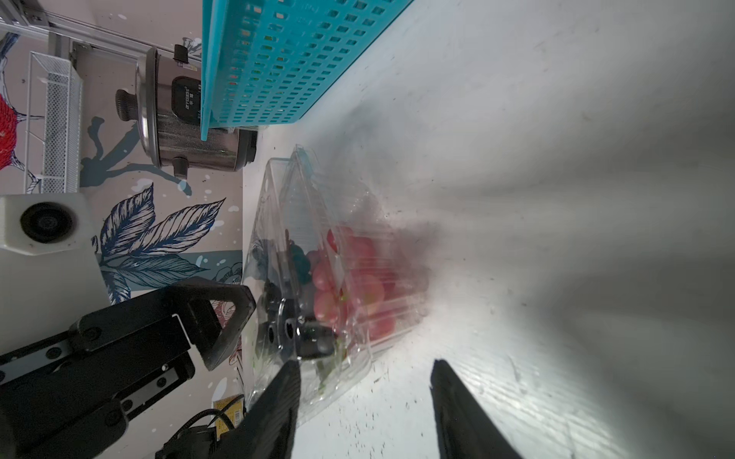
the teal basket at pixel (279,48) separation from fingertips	192 millimeters.
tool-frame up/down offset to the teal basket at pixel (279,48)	111 millimeters up.
